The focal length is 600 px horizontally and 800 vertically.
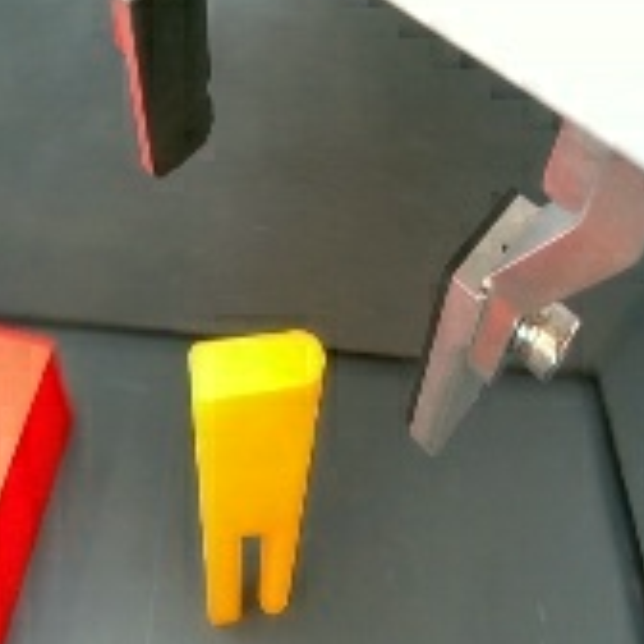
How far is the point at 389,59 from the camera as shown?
0.340 meters

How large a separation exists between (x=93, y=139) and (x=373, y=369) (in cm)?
19.2

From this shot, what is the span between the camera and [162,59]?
14.6 centimetres

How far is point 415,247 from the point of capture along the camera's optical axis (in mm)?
355

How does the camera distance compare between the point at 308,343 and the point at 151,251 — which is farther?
the point at 151,251

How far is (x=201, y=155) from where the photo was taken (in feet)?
1.116

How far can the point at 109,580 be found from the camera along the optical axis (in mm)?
283

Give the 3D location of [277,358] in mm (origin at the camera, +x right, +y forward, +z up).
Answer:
(-13, 174, -8)

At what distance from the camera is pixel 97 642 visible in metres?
0.268

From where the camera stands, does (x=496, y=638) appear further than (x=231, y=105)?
No

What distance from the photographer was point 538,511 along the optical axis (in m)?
0.332

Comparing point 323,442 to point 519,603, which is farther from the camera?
point 323,442

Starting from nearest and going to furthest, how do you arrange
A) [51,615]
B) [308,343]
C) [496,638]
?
[308,343], [51,615], [496,638]

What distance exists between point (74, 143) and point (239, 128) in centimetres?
9.4

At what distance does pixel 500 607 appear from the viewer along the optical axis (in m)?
0.303

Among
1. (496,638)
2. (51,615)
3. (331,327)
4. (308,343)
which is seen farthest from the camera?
(331,327)

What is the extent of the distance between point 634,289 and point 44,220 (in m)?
0.346

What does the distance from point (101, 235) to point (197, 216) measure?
0.057 metres

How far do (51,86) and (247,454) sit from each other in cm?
23.2

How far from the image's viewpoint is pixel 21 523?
27.0cm

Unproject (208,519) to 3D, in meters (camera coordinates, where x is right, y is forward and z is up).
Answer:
(-0.041, 0.211, -0.054)

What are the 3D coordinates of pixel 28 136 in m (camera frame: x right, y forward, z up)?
(-0.167, 0.331, 0.080)

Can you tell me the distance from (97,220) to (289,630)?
0.202 metres
